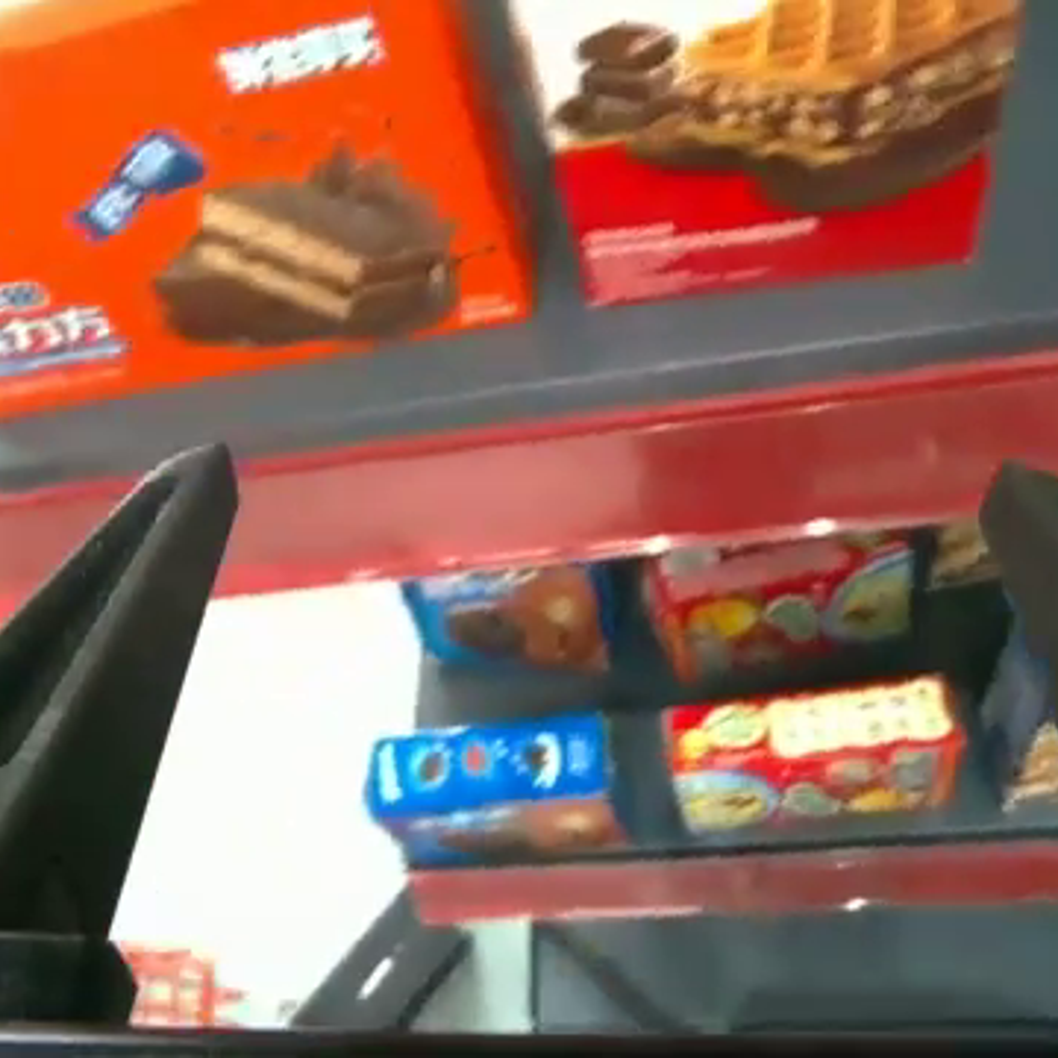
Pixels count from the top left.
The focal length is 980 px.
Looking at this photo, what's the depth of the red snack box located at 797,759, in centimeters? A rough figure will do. Depth: 50 cm.
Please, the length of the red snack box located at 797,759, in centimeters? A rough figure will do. 14 cm, roughly.
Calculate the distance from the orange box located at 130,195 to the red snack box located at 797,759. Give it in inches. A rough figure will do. Approximately 16 in.
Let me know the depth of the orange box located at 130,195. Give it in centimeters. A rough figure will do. About 21 cm from the camera.
